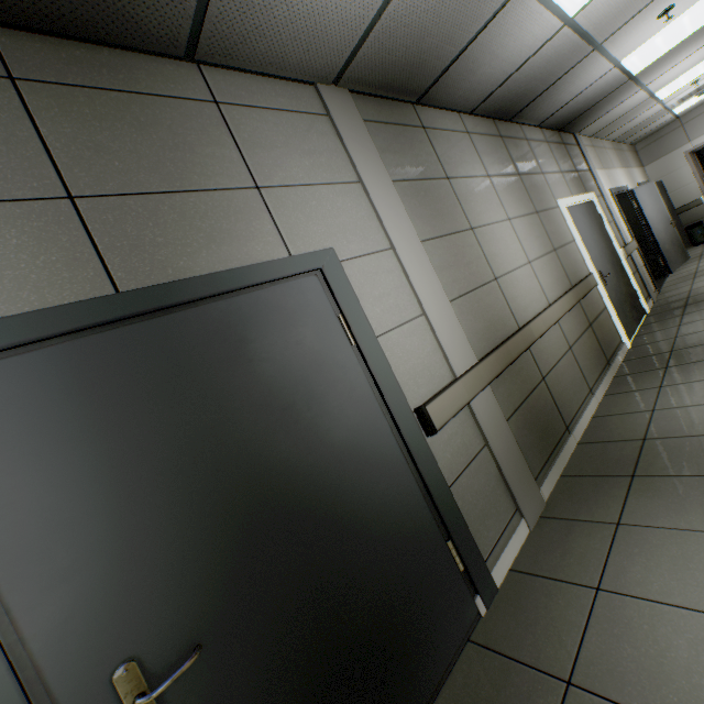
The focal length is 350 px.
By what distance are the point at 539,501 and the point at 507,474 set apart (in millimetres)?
395

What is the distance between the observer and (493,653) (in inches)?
67.1

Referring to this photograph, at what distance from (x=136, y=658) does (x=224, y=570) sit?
1.03 feet

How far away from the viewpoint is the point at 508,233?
11.5ft

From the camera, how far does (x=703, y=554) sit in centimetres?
169

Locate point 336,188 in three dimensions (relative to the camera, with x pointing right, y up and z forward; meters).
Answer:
(-0.10, 1.02, 2.19)

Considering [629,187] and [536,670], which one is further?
[629,187]

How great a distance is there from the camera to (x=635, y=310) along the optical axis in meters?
5.42

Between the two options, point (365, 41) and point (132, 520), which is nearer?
point (132, 520)

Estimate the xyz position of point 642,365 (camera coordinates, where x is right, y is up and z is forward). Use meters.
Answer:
(3.30, -0.16, 3.99)

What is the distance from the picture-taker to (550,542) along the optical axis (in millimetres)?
2189

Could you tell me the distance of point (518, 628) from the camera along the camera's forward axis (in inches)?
69.5

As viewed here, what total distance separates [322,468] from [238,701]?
31.9 inches

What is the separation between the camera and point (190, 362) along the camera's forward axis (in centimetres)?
139

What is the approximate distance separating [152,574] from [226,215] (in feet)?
4.86

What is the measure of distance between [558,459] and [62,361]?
3227mm

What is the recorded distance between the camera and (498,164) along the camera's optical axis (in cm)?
385

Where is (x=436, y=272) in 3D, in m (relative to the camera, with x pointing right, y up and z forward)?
(0.62, 0.59, 2.58)

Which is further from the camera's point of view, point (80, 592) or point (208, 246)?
point (208, 246)

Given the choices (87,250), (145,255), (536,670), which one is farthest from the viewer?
(536,670)

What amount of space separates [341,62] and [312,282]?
1.52m

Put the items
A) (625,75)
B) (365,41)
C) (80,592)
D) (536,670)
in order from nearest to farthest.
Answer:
(80,592) → (536,670) → (365,41) → (625,75)

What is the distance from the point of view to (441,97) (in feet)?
10.3
